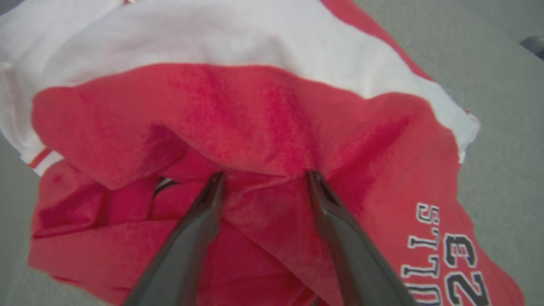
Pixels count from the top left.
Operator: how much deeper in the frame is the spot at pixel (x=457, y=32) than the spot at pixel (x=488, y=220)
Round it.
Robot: 5 cm
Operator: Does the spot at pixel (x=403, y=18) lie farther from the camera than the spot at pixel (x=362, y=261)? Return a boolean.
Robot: True
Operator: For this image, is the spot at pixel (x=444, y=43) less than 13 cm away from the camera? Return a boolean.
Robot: False
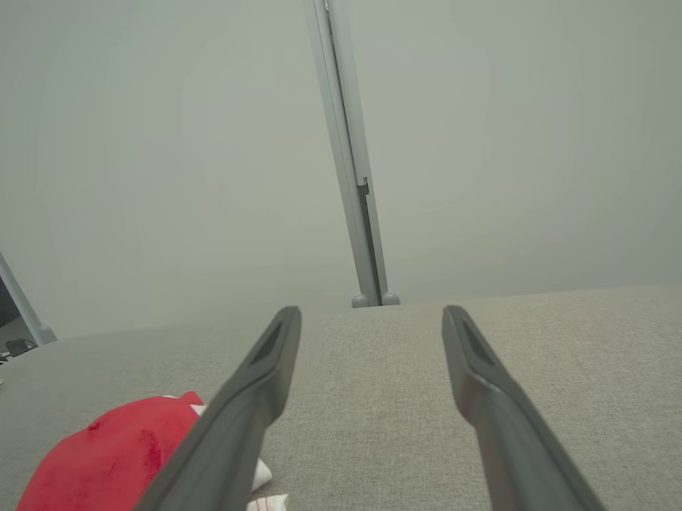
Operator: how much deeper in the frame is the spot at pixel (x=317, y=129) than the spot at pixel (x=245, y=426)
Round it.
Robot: 64 cm
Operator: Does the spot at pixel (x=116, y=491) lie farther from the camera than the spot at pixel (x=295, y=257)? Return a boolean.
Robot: False
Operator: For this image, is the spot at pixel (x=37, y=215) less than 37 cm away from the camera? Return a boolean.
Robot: False
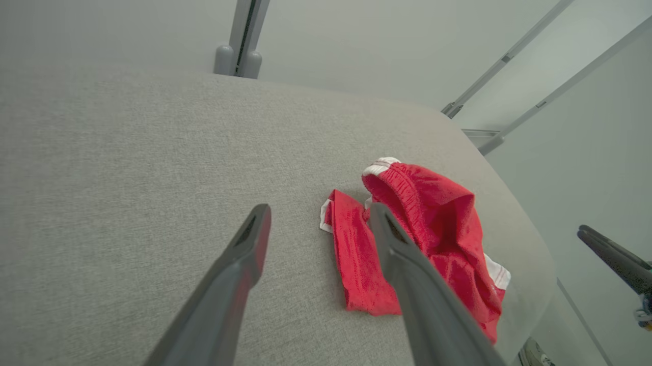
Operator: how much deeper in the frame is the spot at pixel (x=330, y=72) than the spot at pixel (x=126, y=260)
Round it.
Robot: 60 cm
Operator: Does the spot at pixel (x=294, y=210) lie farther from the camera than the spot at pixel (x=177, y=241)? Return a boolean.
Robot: True
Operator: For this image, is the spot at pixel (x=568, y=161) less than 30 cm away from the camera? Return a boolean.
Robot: False
